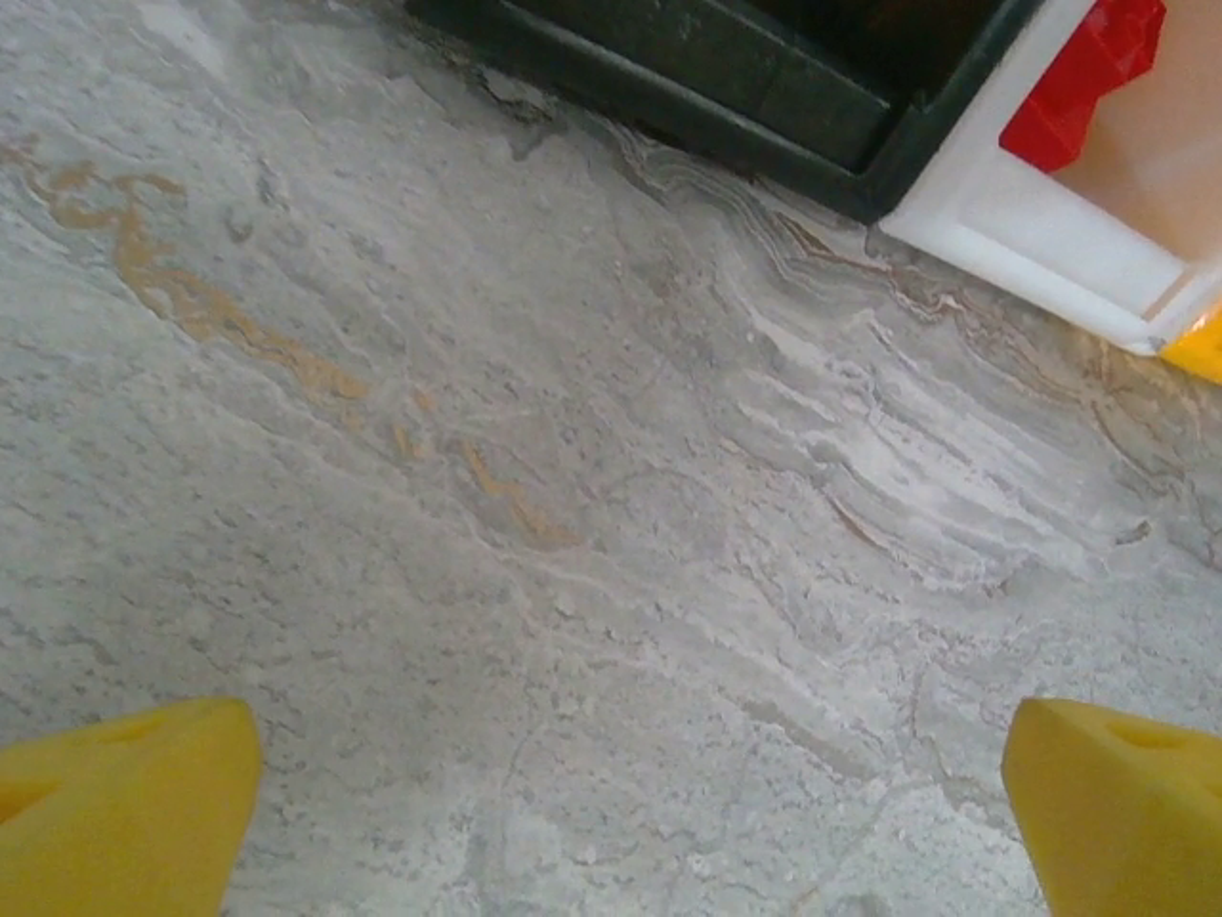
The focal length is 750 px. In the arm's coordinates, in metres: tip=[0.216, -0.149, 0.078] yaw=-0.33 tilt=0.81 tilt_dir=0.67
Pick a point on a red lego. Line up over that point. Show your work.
Red lego: pixel (1079, 86)
Where the gripper would land: (468, 695)
Gap right in the picture ~ 0.157 m
Gap up in the picture ~ 0.164 m
Picture right, in the arm's axes = (cos(yaw), sin(yaw)) = (cos(-0.33), sin(-0.33)) = (0.946, -0.324)
Picture up, in the arm's axes = (-sin(yaw), cos(yaw)) = (0.324, 0.946)
Move = gap right * picture right + gap up * picture up = 0.157 * (0.946, -0.324) + 0.164 * (0.324, 0.946) = (0.202, 0.104) m
Target = tip + move = (0.216, -0.149) + (0.202, 0.104) = (0.418, -0.045) m
Distance to move = sqrt(0.202**2 + 0.104**2) = 0.227 m
Lined up to begin with (within 0.02 m)? 0.227 >= 0.02, so no
